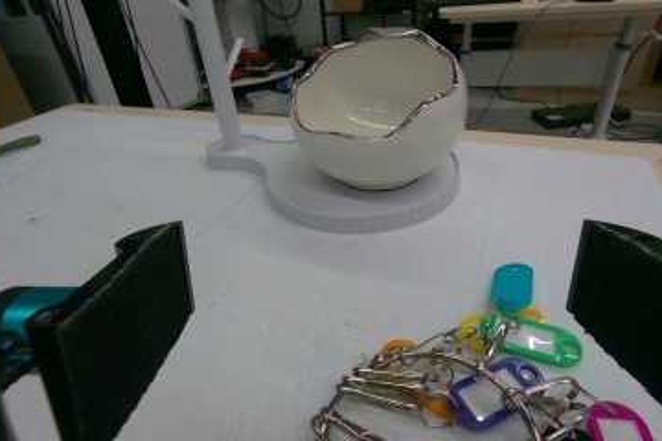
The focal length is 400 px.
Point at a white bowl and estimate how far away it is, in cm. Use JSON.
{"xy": [377, 107], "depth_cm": 35.1}
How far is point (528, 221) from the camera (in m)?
0.288
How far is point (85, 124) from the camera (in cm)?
56.5
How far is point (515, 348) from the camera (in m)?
0.194
